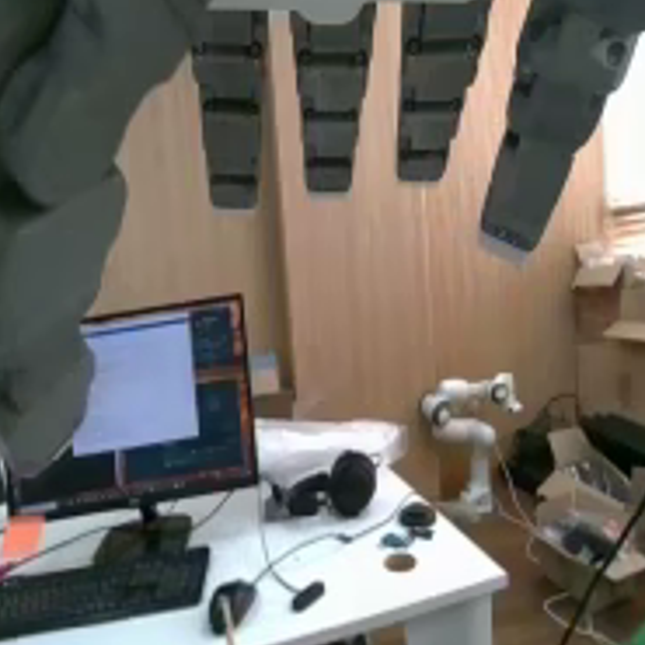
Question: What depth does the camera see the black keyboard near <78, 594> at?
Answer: 0.85 m

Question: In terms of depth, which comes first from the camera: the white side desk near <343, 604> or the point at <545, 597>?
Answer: the white side desk near <343, 604>

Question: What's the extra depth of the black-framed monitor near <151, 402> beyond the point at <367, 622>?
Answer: 0.28 m

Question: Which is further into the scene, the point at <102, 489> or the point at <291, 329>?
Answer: the point at <291, 329>

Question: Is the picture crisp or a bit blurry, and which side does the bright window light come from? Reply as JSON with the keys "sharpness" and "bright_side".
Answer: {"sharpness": "a bit blurry", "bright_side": "right"}

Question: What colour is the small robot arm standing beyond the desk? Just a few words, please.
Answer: Mostly white

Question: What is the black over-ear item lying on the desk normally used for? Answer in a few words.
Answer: Listening to audio

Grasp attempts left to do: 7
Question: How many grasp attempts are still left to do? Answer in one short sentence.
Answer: There are 7 grasp attempts left to do.

